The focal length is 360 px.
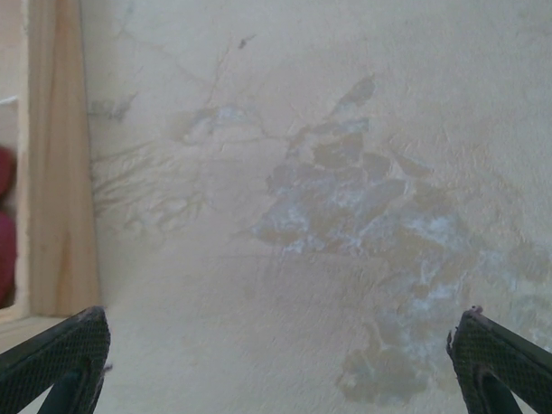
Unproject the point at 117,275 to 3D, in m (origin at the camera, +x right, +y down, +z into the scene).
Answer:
(-0.086, 0.037, 0.193)

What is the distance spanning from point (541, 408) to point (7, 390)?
0.10 metres

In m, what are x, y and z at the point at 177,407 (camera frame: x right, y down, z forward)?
(-0.046, 0.094, 0.166)

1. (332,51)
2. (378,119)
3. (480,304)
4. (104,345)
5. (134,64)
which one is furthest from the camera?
(134,64)

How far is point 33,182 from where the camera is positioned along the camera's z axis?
0.565ft

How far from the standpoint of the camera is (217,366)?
0.17 metres

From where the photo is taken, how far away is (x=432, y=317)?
0.532 feet

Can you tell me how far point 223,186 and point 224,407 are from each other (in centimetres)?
11.1

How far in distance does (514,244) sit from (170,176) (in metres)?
0.18

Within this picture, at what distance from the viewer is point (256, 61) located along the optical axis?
0.23 metres

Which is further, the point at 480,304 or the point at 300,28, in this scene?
the point at 300,28

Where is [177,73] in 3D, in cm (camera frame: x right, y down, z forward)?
(-6.5, -8.8, 23.5)

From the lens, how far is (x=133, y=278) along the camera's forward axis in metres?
0.19

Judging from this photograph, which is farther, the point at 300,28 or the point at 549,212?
the point at 300,28

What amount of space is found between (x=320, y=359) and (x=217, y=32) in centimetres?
21.3

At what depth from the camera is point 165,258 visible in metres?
0.19

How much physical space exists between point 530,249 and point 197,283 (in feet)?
0.54

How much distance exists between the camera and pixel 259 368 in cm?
16.6

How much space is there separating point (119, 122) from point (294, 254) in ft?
0.47

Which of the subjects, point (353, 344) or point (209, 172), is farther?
point (209, 172)

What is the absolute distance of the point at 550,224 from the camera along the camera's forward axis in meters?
0.17

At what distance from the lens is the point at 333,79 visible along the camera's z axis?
0.706 feet

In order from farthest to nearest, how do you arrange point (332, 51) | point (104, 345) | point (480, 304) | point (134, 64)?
point (134, 64) → point (332, 51) → point (480, 304) → point (104, 345)
